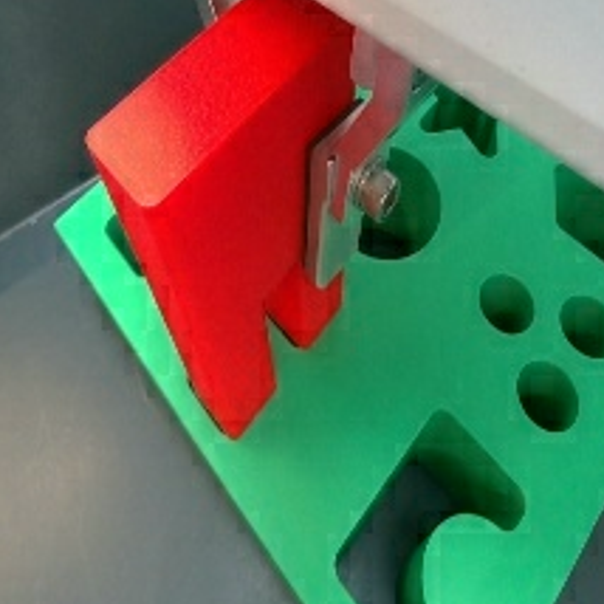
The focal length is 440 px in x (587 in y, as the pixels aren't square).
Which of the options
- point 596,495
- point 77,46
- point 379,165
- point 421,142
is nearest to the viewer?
point 379,165

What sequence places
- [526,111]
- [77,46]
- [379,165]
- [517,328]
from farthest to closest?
[77,46] > [517,328] > [379,165] > [526,111]

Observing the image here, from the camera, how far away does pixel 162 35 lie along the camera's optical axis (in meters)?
0.279

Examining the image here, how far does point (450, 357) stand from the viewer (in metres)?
0.178

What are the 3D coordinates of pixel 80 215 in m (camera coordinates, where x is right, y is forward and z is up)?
(-0.110, 0.211, 0.032)

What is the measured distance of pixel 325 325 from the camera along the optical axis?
0.185 meters

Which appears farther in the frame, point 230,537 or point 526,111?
point 230,537

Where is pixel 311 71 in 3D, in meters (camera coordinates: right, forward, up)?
(0.002, 0.106, 0.041)

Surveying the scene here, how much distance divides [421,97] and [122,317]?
0.568 ft

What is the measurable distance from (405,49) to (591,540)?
196 millimetres

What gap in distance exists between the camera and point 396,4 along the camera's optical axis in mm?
74

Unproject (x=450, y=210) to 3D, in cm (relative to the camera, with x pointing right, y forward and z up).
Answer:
(6.8, 20.7, 3.2)

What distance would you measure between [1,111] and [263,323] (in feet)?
0.688

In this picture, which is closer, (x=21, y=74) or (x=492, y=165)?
(x=492, y=165)

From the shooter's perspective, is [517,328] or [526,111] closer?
[526,111]

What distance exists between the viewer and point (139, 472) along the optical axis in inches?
8.31

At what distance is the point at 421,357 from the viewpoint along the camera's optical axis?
0.179 m

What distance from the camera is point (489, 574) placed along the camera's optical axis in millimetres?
148

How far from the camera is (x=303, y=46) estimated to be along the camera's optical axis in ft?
0.346

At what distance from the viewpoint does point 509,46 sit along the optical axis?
0.066 m

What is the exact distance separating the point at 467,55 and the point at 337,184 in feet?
0.180

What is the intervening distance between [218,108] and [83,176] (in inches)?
8.90
